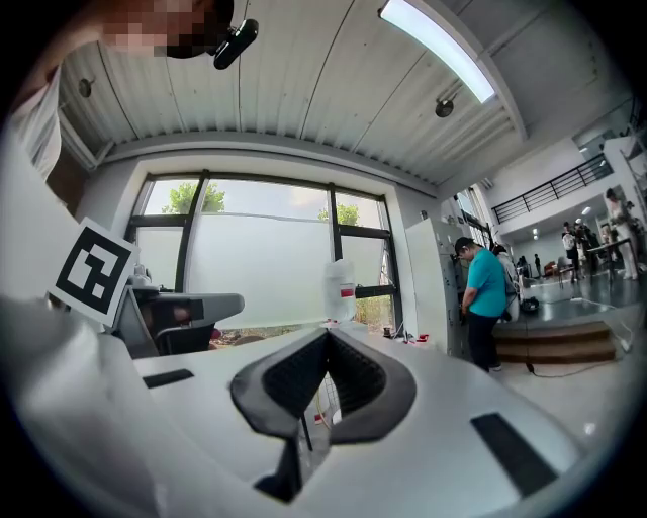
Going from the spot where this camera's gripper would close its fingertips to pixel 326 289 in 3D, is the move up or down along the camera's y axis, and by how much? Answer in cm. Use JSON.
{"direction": "down", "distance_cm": 19.6}

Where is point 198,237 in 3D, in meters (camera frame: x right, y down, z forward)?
(-1.400, -0.205, 1.375)

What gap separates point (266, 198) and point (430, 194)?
103.99 inches

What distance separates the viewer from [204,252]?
1374 millimetres

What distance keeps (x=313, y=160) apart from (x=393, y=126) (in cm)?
103.3

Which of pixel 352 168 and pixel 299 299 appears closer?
pixel 299 299

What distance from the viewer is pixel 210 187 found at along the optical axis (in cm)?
152.2

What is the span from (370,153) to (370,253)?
1.375 metres

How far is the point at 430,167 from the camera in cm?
192.4

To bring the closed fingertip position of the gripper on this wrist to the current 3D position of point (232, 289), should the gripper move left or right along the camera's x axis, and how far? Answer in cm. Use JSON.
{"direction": "left", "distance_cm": 96.2}

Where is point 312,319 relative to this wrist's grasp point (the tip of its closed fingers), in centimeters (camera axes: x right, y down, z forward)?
(-14.4, 64.5, 149.8)

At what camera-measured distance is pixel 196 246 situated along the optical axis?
1.354m

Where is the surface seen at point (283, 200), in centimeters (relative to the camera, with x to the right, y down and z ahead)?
(-53.3, -68.4, 179.1)

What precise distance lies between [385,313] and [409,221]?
135.1 centimetres

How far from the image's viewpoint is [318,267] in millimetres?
1754

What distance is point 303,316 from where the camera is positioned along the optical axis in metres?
1.582

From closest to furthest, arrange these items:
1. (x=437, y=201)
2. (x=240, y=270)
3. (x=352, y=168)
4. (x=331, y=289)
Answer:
1. (x=331, y=289)
2. (x=240, y=270)
3. (x=352, y=168)
4. (x=437, y=201)

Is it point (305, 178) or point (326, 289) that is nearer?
point (326, 289)

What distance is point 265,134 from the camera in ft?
4.661

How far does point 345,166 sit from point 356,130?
472 mm

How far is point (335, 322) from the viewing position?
1.068 m

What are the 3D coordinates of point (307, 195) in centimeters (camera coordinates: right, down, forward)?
(-24.6, -79.1, 191.5)

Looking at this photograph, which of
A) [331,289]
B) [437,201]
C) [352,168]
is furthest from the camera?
[437,201]

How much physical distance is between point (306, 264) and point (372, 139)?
1731 millimetres

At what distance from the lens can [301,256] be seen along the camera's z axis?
171.6 cm

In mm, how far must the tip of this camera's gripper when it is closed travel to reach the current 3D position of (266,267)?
1590

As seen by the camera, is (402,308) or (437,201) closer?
(402,308)
